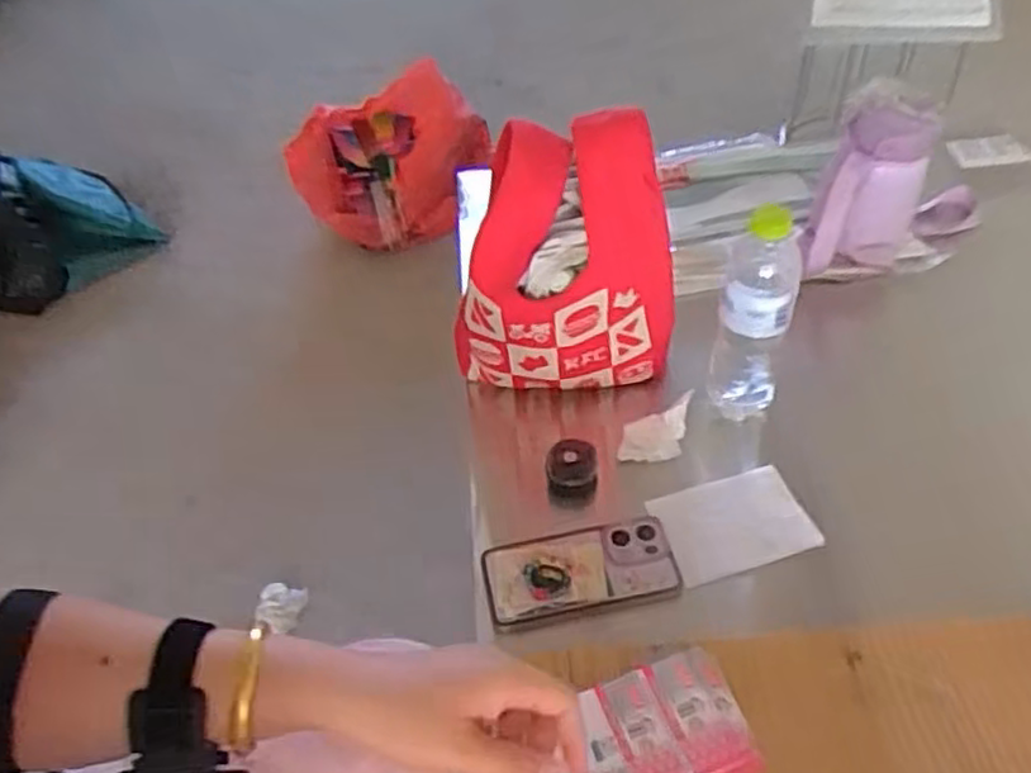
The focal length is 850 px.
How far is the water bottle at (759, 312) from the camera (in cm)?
78.0
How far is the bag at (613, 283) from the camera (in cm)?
81.4
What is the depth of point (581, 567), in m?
0.720
